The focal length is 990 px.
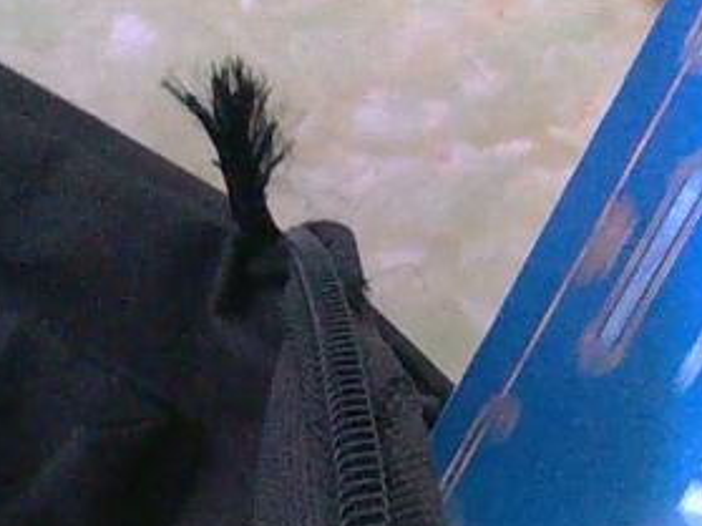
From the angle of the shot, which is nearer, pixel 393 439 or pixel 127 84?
pixel 393 439

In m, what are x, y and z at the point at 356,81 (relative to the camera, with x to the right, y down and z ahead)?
(0.002, -0.068, 0.390)

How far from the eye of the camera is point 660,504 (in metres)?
0.158

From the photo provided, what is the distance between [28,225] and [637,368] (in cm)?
17.8

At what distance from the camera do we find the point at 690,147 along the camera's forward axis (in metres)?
0.167

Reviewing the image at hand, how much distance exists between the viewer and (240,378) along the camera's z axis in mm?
266

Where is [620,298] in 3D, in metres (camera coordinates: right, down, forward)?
(0.046, 0.006, 0.168)

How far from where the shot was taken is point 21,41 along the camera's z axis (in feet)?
1.220

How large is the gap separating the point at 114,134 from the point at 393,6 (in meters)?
0.157

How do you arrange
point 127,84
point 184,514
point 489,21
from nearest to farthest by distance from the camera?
point 184,514 → point 127,84 → point 489,21

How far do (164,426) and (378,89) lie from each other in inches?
6.89

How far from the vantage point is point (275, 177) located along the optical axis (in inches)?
14.43

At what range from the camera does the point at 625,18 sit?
42.7 cm

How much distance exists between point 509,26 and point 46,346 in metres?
0.237

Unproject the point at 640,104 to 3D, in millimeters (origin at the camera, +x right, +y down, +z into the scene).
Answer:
(50, -27, 173)

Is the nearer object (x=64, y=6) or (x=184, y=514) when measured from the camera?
(x=184, y=514)

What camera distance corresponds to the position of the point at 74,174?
276 millimetres

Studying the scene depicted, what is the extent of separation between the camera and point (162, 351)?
0.891ft

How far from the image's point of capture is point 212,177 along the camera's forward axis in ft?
1.182

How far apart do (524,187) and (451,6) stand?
0.085 m

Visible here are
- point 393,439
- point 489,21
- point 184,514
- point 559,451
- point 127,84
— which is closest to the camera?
point 393,439

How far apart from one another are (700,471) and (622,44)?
0.299 meters

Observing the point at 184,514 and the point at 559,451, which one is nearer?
the point at 559,451
